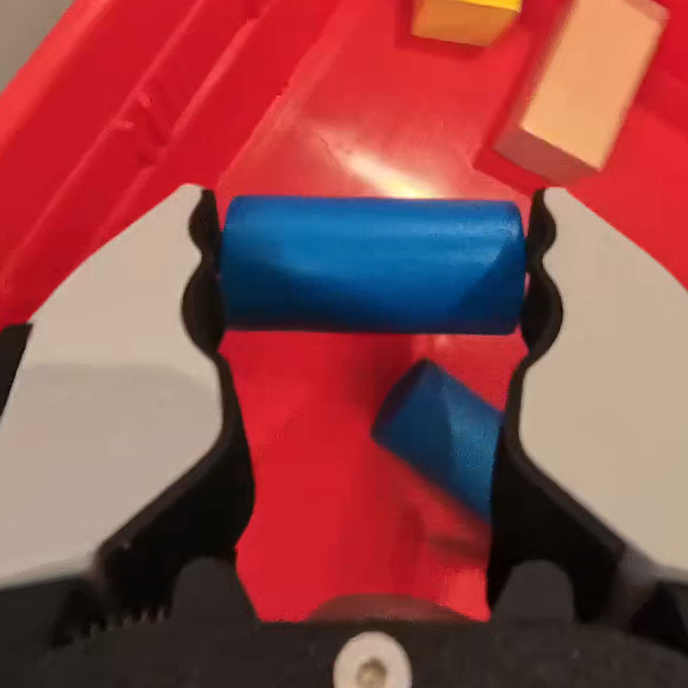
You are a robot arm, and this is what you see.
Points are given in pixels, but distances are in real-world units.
Q1. How far do you reckon the spot at pixel (x=631, y=436) is from the spot at pixel (x=156, y=307)?
A1. Roughly 6.6 centimetres.

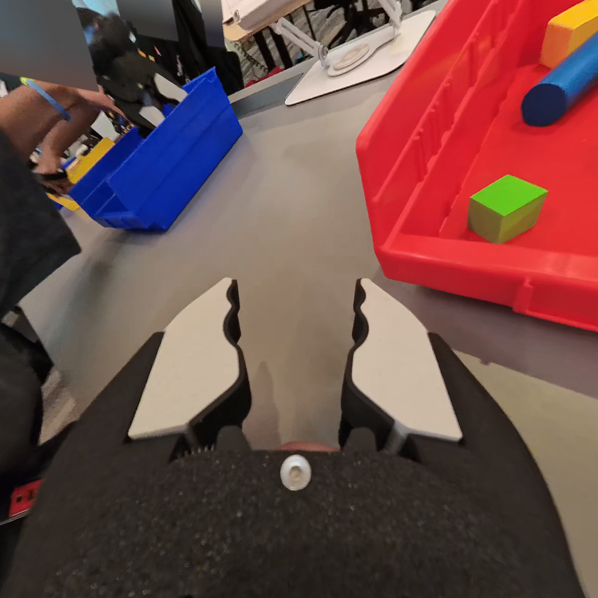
Q2. How far do you reckon the spot at pixel (x=391, y=382) is from the spot at pixel (x=3, y=494)?
A2. Roughly 35.6 centimetres.

